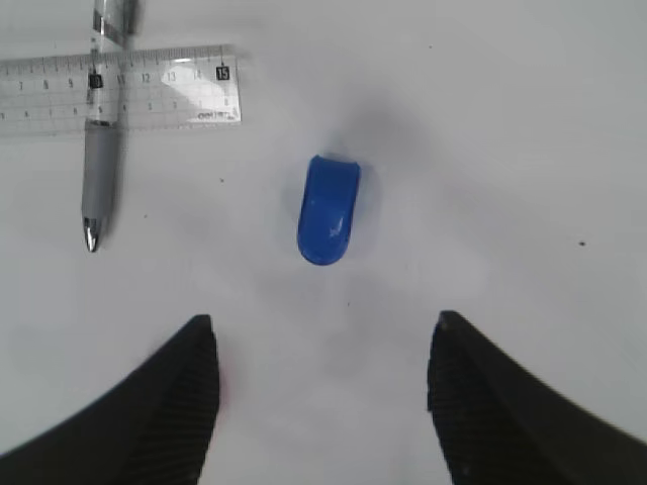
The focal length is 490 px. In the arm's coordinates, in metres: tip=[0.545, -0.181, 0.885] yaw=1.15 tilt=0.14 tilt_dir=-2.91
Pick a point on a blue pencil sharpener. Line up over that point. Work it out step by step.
Blue pencil sharpener: at (329, 211)
Where the gripper would land: (331, 243)
Offset right in the image ≈ -0.001 m
Offset up in the image ≈ 0.012 m
Image right, in the arm's axes = (cos(yaw), sin(yaw)) = (cos(1.15), sin(1.15)) = (0.408, 0.913)
Image up, in the arm's axes = (-sin(yaw), cos(yaw)) = (-0.913, 0.408)
Move = offset right × image right + offset up × image up = -0.001 × (0.408, 0.913) + 0.012 × (-0.913, 0.408) = (-0.011, 0.004) m
Target = tip + move = (0.545, -0.181) + (-0.011, 0.004) = (0.534, -0.177) m
Length of the move = √((-0.011)² + 0.004²) = 0.012 m
Lined up before the move (within 0.02 m)? 0.012 < 0.02, so yes
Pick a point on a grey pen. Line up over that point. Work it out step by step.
Grey pen: at (102, 152)
Where the gripper would land: (331, 243)
Offset right in the image ≈ -0.094 m
Offset up in the image ≈ 0.027 m
Image right, in the arm's axes = (cos(yaw), sin(yaw)) = (cos(1.15), sin(1.15)) = (0.408, 0.913)
Image up, in the arm's axes = (-sin(yaw), cos(yaw)) = (-0.913, 0.408)
Move = offset right × image right + offset up × image up = -0.094 × (0.408, 0.913) + 0.027 × (-0.913, 0.408) = (-0.063, -0.075) m
Target = tip + move = (0.545, -0.181) + (-0.063, -0.075) = (0.482, -0.256) m
Length of the move = √((-0.063)² + (-0.075)²) = 0.098 m
Lined up before the move (within 0.02 m)? 0.098 ≥ 0.02, so no
